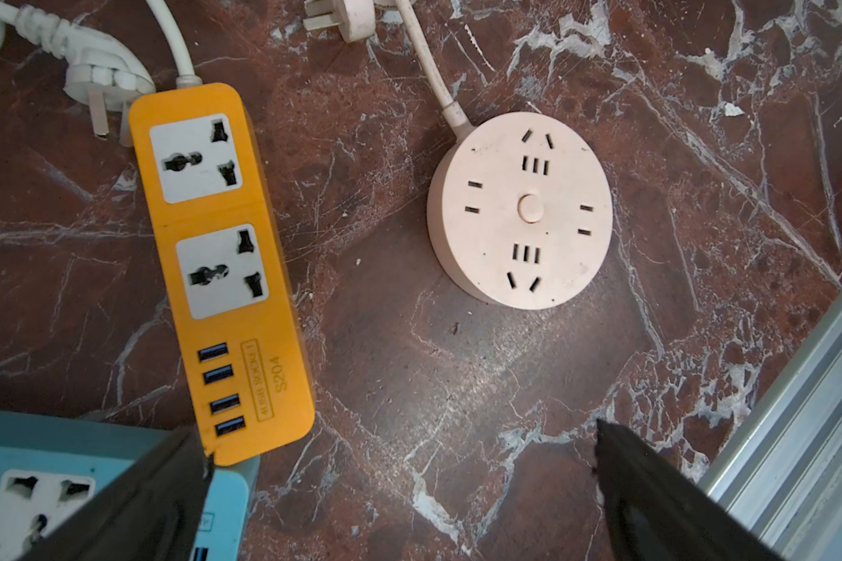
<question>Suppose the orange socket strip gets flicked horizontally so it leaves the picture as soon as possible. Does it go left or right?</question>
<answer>left</answer>
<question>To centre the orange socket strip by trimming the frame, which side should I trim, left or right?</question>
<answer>right</answer>
